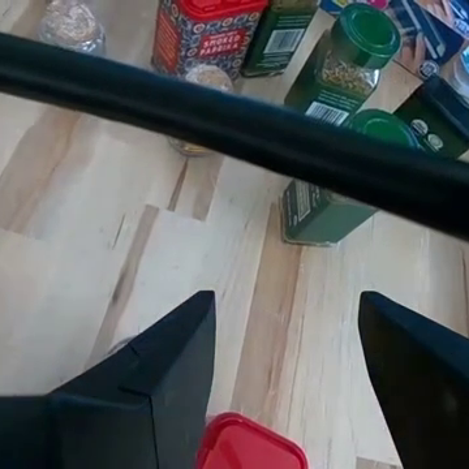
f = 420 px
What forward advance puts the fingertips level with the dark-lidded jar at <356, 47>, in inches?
7.4
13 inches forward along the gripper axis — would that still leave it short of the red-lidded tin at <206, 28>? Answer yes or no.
No.
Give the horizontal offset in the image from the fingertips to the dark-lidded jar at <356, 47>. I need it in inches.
right: 2.1
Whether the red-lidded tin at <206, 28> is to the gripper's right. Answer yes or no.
No.
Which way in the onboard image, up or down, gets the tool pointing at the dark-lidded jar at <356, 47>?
up
